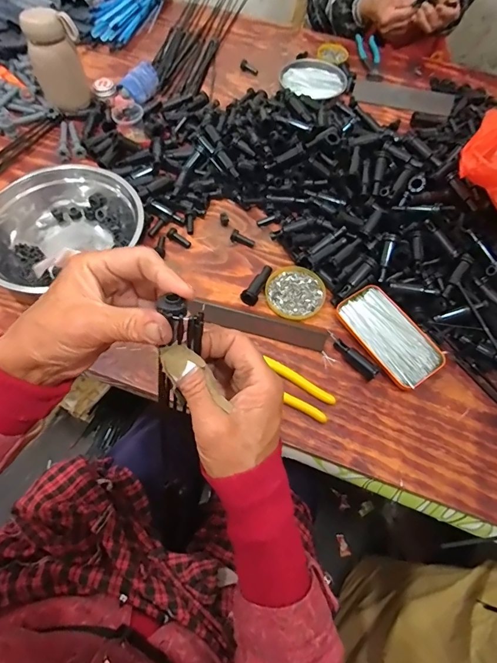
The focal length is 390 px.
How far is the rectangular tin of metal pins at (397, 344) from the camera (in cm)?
51.9
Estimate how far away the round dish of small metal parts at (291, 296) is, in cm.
55.3
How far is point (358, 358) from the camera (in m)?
0.49
